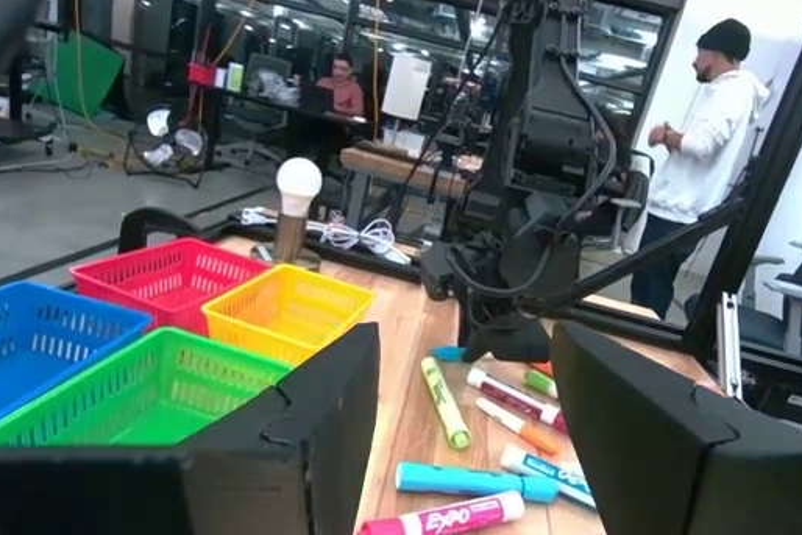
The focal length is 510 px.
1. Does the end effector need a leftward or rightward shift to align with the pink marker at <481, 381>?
Right.
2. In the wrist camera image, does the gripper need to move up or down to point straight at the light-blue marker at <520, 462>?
Down.
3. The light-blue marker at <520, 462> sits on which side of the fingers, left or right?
Right.
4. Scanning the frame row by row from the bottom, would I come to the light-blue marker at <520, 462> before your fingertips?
Yes.
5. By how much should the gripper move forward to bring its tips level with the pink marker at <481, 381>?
~34.4 centimeters.
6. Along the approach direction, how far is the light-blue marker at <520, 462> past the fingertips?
~22.3 centimeters.
